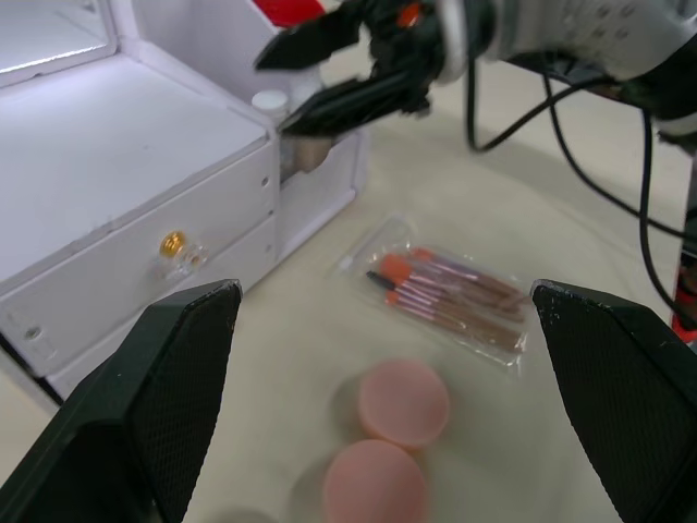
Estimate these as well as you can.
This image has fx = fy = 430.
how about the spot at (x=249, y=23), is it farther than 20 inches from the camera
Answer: no
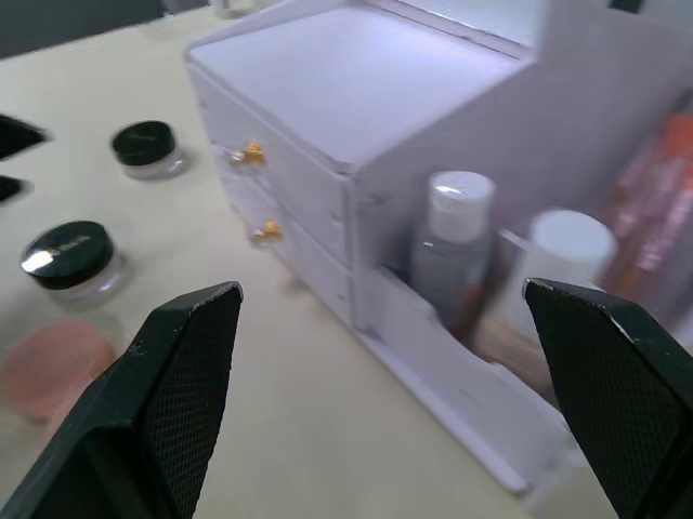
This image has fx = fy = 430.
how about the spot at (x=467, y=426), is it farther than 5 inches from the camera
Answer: yes
